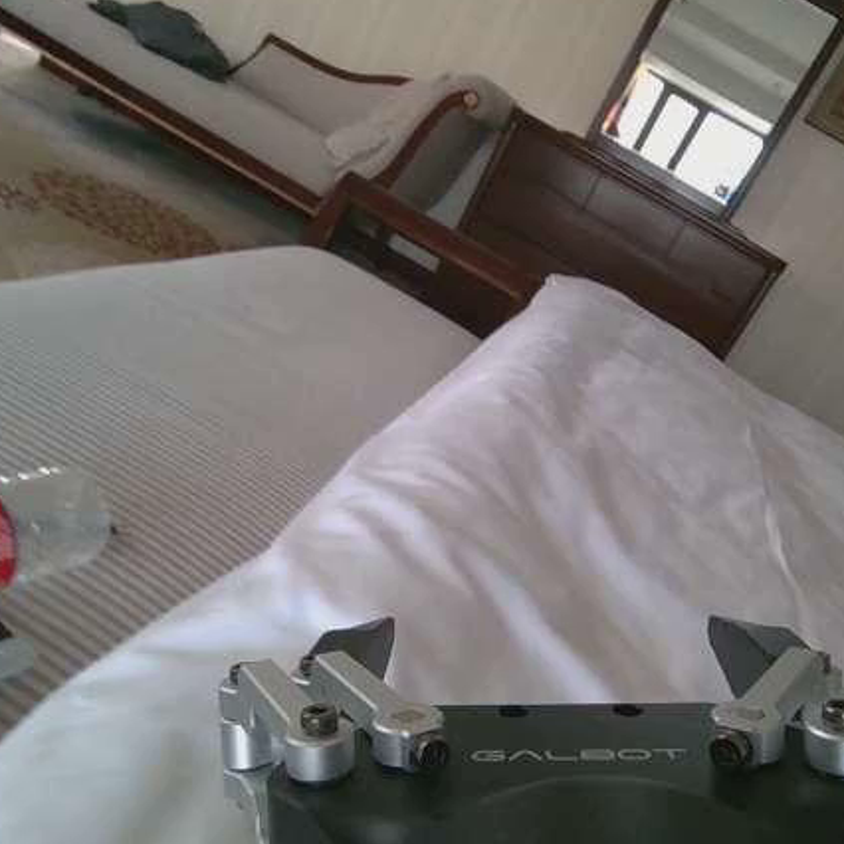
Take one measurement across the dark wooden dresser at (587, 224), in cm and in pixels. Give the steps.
Physical size ≈ 113.9 cm
Edges: (488, 167), (749, 318)
Apparent size = √((749 − 488)² + (318 − 167)²) = 302 px
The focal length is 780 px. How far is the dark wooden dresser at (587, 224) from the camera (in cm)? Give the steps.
Distance = focal length × physical size ÷ apparent size = 780 × 113.9 ÷ 302 = 294.2 cm
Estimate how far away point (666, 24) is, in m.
3.081
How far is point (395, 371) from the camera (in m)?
1.116
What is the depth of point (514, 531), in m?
0.468
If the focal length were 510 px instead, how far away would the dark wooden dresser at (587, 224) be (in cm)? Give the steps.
Distance = focal length × physical size ÷ apparent size = 510 × 113.9 ÷ 302 = 192.3 cm
